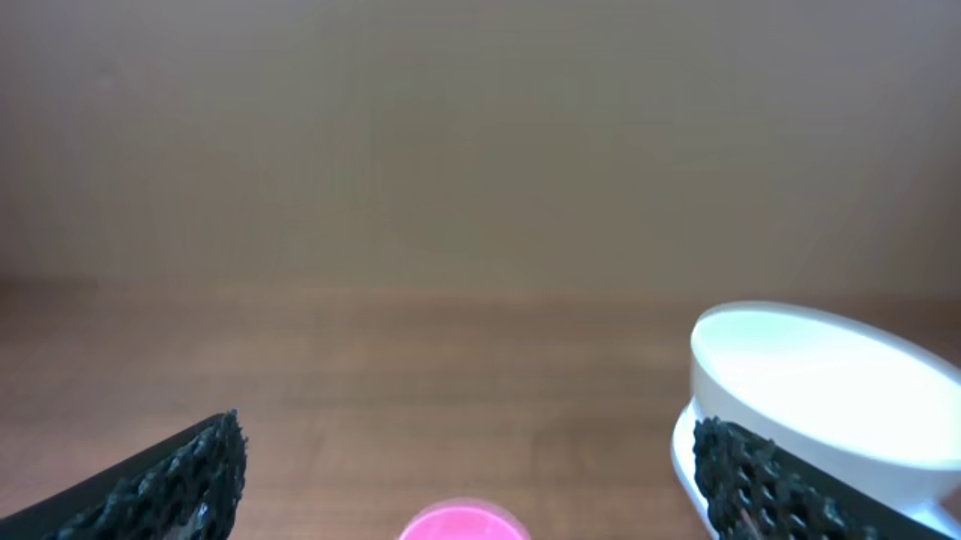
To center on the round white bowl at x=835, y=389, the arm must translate right.
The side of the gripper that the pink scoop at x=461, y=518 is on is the left.
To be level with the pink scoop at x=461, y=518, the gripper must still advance 12.2 centimeters.
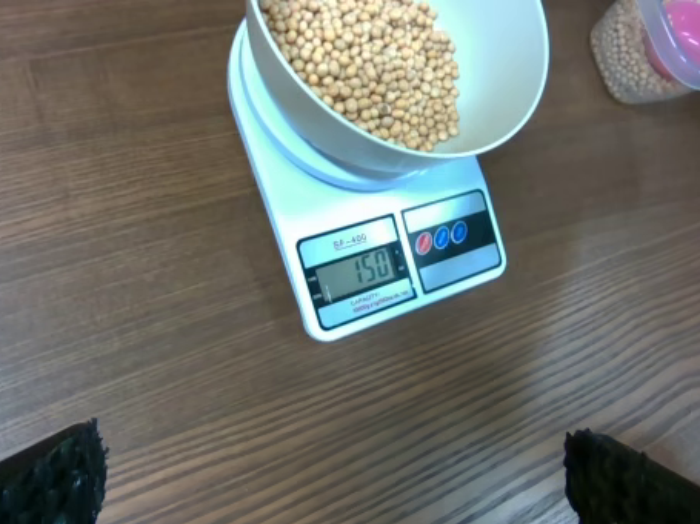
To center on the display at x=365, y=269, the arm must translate right.
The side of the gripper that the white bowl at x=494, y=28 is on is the right.
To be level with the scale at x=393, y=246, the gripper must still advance 21.7 centimeters.
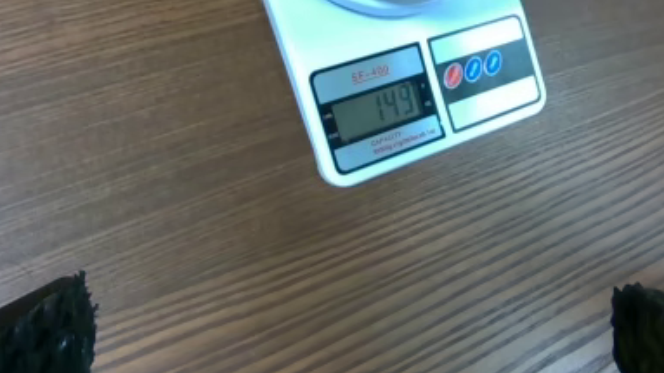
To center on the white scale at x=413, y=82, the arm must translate right.
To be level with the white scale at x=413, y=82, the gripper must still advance 21.5 centimeters.
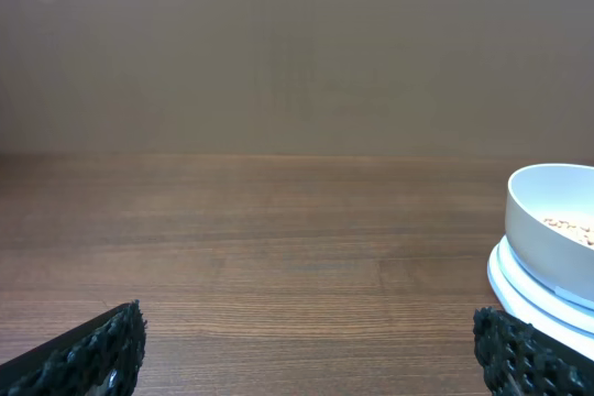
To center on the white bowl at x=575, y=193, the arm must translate right.
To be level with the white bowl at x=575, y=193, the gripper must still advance 25.8 centimeters.
